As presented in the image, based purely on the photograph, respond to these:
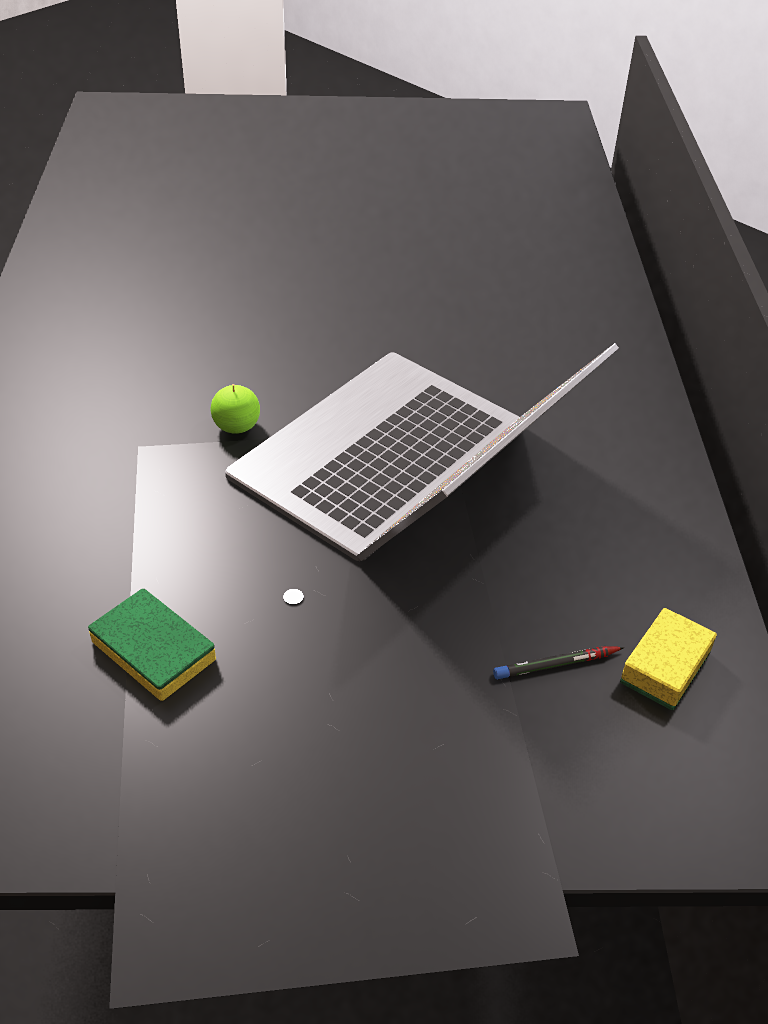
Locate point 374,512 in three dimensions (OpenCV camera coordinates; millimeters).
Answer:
(-11, 1, 1251)

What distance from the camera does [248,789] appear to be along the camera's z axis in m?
1.01

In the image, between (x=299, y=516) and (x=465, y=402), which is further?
(x=465, y=402)

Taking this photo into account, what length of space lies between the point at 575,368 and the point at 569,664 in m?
0.50

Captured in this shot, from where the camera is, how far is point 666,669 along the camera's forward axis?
107.9cm

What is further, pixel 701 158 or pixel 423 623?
pixel 701 158

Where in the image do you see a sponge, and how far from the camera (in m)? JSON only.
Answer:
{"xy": [152, 643], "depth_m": 1.094}

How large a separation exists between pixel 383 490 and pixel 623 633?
316mm

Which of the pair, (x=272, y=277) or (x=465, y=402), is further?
(x=272, y=277)

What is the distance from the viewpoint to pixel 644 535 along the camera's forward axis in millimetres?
1254

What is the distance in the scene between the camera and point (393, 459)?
51.74 inches

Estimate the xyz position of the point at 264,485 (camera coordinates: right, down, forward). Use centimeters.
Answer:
(-13.7, -3.0, 127.8)

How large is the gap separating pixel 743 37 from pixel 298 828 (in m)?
2.86

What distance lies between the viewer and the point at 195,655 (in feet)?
3.56

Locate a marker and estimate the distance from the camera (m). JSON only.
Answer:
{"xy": [554, 661], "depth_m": 1.109}

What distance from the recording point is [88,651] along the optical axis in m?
1.12

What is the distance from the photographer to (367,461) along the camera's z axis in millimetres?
1311

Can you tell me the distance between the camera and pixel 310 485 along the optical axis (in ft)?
4.20

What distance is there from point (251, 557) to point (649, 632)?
1.406 feet
